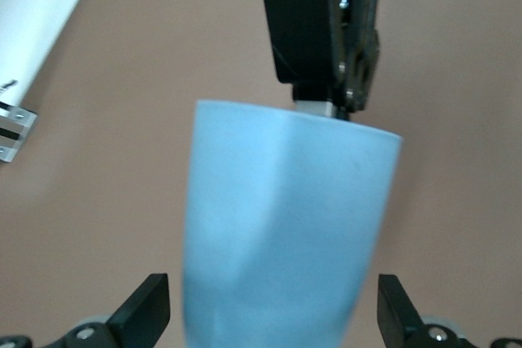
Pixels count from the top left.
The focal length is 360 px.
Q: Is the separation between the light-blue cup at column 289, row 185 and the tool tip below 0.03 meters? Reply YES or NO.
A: NO.
